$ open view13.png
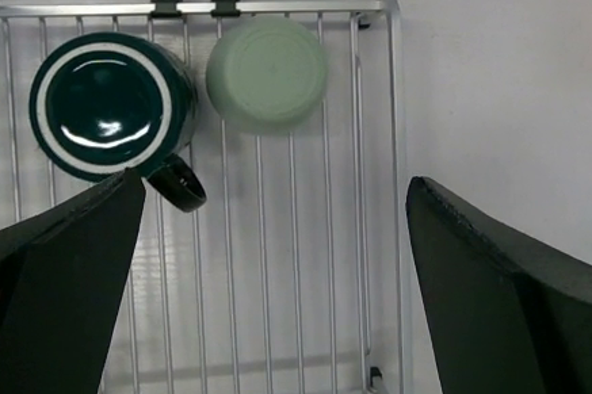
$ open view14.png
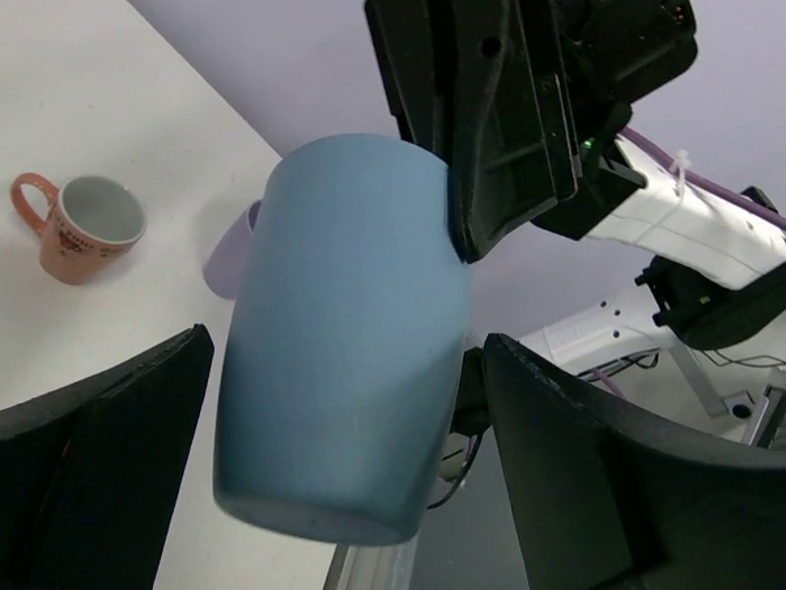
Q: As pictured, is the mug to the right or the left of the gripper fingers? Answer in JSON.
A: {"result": "left"}
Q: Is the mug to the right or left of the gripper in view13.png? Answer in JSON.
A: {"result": "left"}
